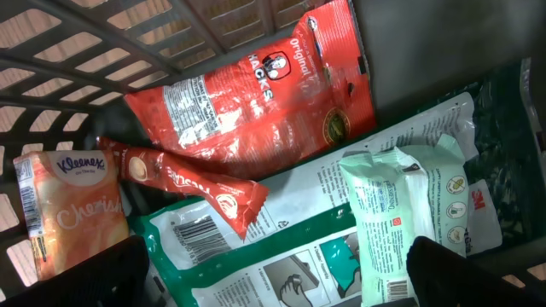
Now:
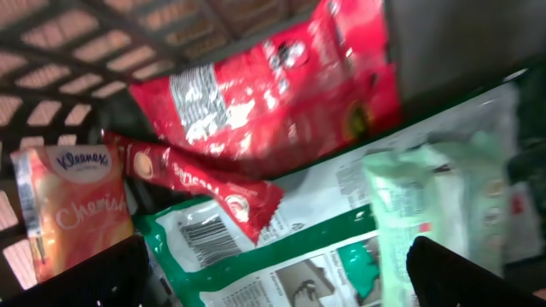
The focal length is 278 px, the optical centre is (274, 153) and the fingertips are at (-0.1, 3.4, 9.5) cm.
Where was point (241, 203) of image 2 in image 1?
[230, 201]
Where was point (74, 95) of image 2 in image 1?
[73, 104]
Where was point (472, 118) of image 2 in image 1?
[437, 122]
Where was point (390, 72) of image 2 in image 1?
[364, 81]
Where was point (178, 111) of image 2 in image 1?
[171, 118]
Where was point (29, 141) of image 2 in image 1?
[31, 147]
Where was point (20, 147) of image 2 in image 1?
[22, 153]
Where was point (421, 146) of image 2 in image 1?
[394, 148]
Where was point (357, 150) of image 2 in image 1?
[335, 152]
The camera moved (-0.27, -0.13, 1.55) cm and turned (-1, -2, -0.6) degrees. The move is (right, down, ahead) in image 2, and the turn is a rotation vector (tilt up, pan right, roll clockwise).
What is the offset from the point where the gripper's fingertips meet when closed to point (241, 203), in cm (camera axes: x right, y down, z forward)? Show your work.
In image 1: (230, 201)
Lens distortion: small
With the camera's turn undone = (230, 201) rotated by (1, 2, 0.6) degrees = (240, 195)
Parallax in y = 195 - 203 = -8 px, too small to triangulate
Depth by eye ~ 14.1 cm
Right of the camera = (x - centre x) * depth / focal length = (241 - 274) * 14.1 / 278 = -1.7 cm
Down from the camera = (y - centre y) * depth / focal length = (203 - 153) * 14.1 / 278 = 2.5 cm
From the fingertips = (right, down, depth) - fingertips = (-1.7, 2.5, 14.1) - (-0.1, 3.4, 9.5) = (-1.6, -0.9, 4.6) cm
If I closed now, would that point be between the fingertips? no
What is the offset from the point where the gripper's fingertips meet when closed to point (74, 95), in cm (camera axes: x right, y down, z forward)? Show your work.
In image 1: (73, 104)
Lens distortion: small
With the camera's turn undone = (73, 104) rotated by (1, 2, 0.6) degrees = (87, 98)
Parallax in x = 87 - 74 = 13 px
Pixels from centre = 87 - 274 = -187 px
Depth = (focal length * move right - pixels from centre * move ahead) / parallax = (278 * (-0.27) - (-187) * 1.55) / 13 = (-75.06 - (-289.85)) / 13 = 214.79 / 13 = 16.5 cm
Right of the camera = (x - centre x) * depth / focal length = (74 - 274) * 16.5 / 278 = -11.9 cm
Down from the camera = (y - centre y) * depth / focal length = (95 - 153) * 16.5 / 278 = -3.4 cm
From the fingertips = (right, down, depth) - fingertips = (-11.9, -3.4, 16.5) - (-0.1, 3.4, 9.5) = (-11.8, -6.8, 7.0) cm
If I closed now, would that point be between the fingertips? no
